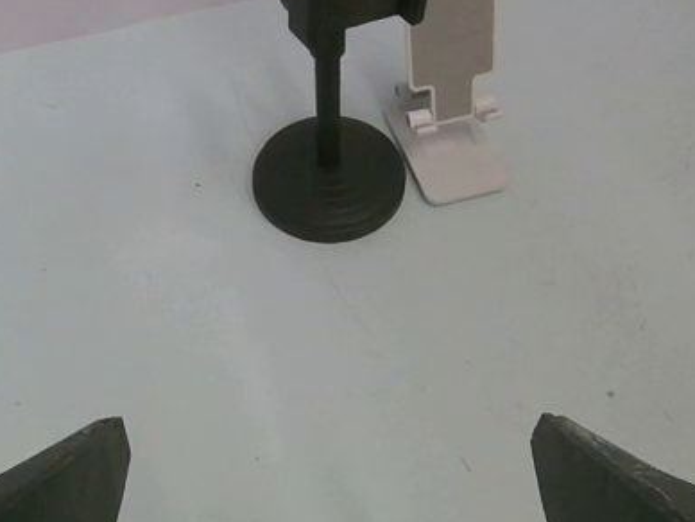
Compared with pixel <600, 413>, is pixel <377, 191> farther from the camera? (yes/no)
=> Yes.
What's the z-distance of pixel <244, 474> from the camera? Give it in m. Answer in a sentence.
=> Relative to the camera, pixel <244, 474> sits at a depth of 0.396 m.
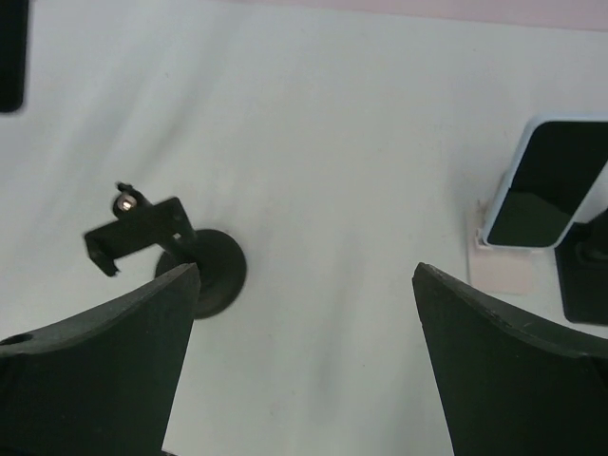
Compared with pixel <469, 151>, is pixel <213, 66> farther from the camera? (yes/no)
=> Yes.
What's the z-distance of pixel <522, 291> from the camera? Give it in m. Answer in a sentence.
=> Relative to the camera, pixel <522, 291> sits at a depth of 0.407 m.
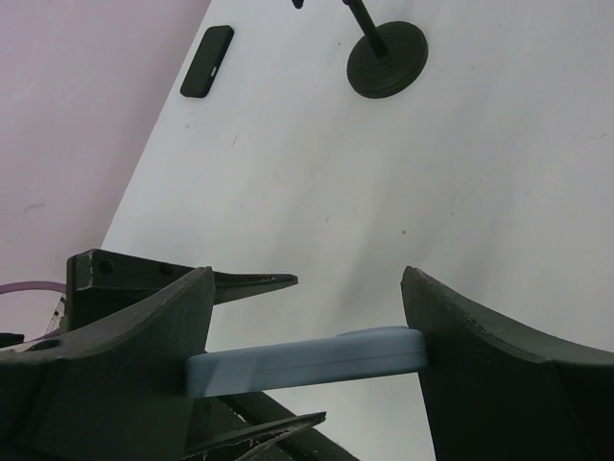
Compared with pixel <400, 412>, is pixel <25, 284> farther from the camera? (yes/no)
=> Yes.
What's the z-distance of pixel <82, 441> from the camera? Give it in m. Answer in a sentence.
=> Relative to the camera, pixel <82, 441> sits at a depth of 0.068 m.
